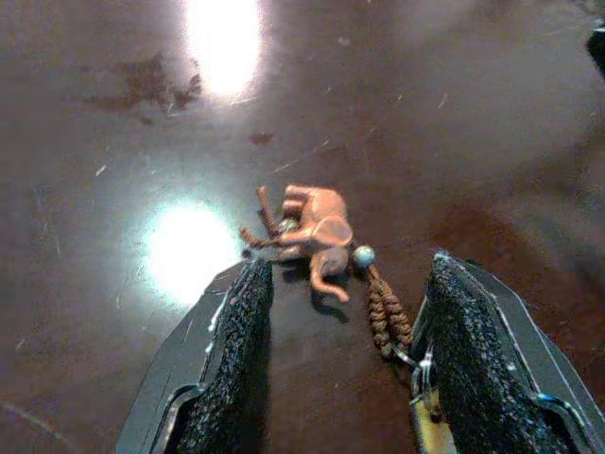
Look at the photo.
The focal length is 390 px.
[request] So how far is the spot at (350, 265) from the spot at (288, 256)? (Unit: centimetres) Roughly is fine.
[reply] 2 centimetres
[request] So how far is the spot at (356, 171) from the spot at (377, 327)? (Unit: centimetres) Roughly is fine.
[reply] 6 centimetres
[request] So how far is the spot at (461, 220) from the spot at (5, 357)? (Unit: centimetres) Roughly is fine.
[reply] 15 centimetres
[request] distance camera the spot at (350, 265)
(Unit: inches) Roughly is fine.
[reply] 5 inches
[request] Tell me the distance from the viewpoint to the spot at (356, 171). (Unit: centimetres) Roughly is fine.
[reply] 15 centimetres
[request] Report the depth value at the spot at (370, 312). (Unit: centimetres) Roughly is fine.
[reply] 12 centimetres
